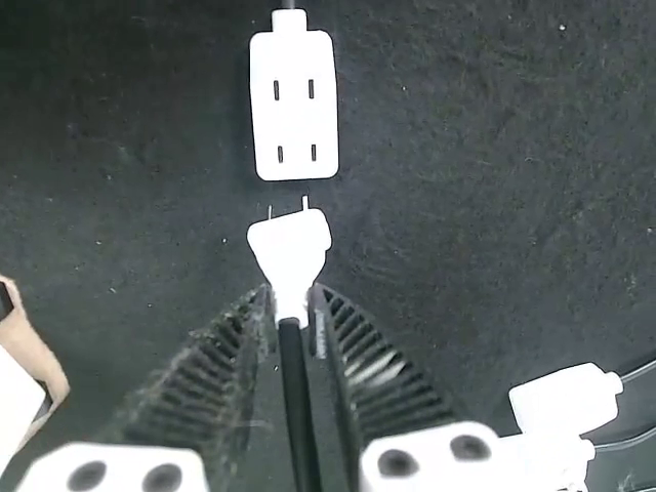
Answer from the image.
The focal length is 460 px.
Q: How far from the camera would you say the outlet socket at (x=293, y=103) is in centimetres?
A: About 16.3 centimetres
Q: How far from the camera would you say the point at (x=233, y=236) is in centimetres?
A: About 19.7 centimetres
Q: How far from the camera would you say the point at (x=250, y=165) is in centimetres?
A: About 18.6 centimetres
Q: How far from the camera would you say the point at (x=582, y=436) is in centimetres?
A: About 28.1 centimetres
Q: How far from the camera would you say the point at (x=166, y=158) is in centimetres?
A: About 18.1 centimetres
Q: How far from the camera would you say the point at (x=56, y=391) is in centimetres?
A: About 21.6 centimetres
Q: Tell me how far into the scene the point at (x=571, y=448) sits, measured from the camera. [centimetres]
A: About 26.6 centimetres
